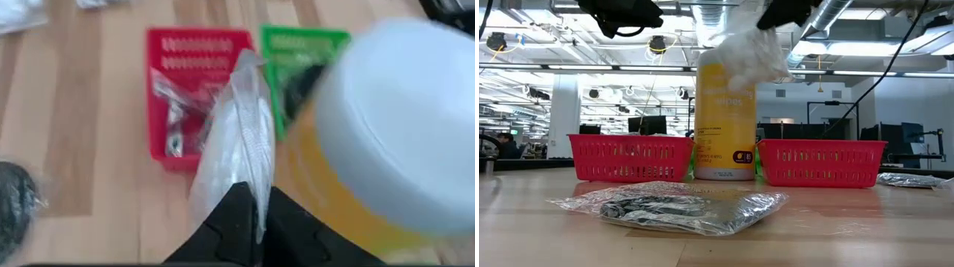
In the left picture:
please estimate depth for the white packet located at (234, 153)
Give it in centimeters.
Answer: The white packet located at (234, 153) sits about 11.3 centimeters away.
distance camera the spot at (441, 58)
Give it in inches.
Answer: Estimated at 6.2 inches.
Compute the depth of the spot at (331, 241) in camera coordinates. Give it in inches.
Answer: That's 2.6 inches.
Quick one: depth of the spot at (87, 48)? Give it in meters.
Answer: Its depth is about 0.387 meters.
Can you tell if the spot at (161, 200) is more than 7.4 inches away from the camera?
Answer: yes
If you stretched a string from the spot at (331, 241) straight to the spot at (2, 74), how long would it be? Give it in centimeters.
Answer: Close to 39.9 centimeters.
